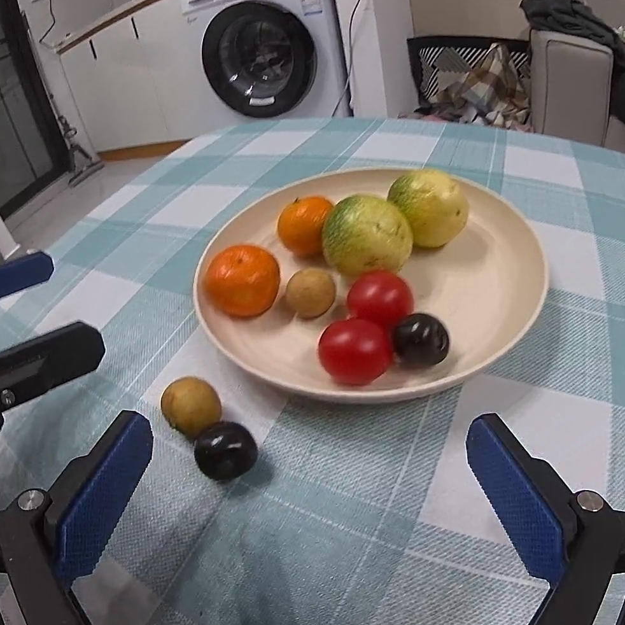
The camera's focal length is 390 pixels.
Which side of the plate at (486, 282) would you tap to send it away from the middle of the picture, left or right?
Left
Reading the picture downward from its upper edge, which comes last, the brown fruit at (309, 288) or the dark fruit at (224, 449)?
The dark fruit
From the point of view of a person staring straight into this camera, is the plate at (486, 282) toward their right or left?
Left
